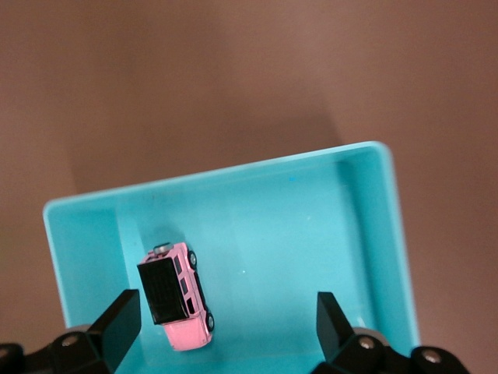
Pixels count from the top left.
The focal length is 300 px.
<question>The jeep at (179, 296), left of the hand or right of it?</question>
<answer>left</answer>
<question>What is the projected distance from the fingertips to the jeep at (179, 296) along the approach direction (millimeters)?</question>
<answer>134 millimeters</answer>
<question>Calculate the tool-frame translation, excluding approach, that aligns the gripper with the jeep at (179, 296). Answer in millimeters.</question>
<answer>left by 60 millimeters, then down by 66 millimeters</answer>
